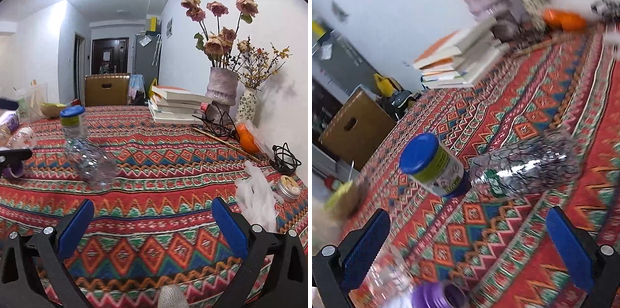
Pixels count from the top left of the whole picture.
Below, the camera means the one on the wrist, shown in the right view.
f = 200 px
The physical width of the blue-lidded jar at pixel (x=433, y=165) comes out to 6 cm.
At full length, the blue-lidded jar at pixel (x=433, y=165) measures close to 9 cm.
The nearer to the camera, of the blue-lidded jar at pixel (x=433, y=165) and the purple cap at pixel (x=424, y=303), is the purple cap.
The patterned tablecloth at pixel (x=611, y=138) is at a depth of 19 cm.
